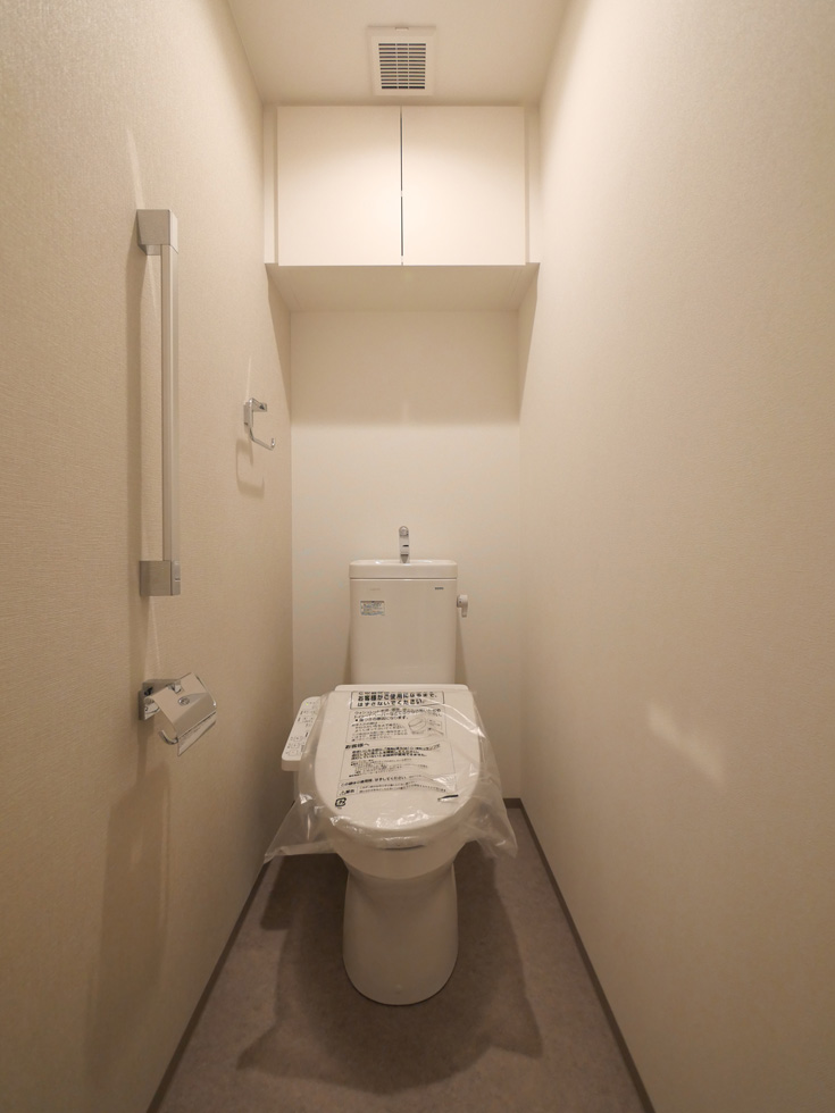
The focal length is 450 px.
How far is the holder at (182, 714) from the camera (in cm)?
74.0
